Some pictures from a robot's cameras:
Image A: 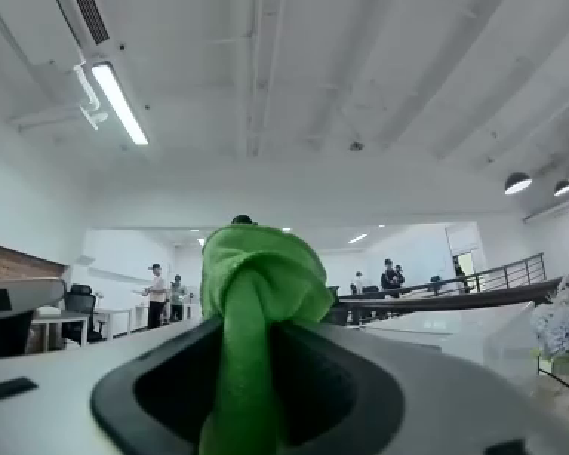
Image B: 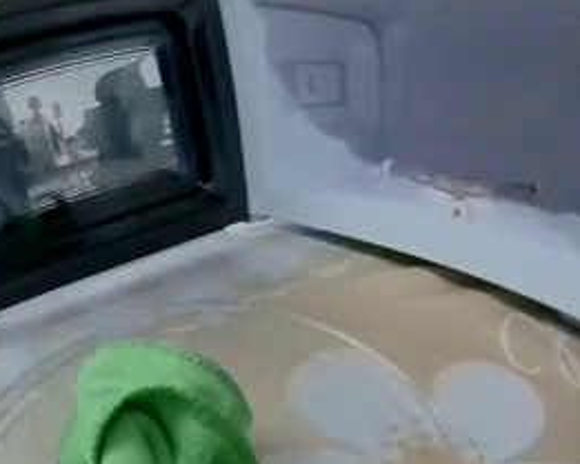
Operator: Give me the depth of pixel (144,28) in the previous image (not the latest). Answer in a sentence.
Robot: That's 1.38 m.
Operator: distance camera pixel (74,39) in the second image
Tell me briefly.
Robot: 0.21 m, roughly.
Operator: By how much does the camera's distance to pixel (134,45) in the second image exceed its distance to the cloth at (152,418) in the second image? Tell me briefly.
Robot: Estimated 0.16 m.
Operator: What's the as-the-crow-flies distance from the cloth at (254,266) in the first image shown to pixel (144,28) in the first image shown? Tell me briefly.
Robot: 2.65 m
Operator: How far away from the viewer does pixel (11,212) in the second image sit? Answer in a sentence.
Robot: It's 0.20 m away.
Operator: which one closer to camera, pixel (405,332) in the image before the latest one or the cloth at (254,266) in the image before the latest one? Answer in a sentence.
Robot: The cloth at (254,266) in the image before the latest one is nearer the lens.
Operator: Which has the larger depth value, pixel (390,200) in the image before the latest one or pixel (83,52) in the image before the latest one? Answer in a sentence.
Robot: Pixel (390,200) in the image before the latest one sits farther back.
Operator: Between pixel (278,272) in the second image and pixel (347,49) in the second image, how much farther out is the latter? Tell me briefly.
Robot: Just about 0.16 m.
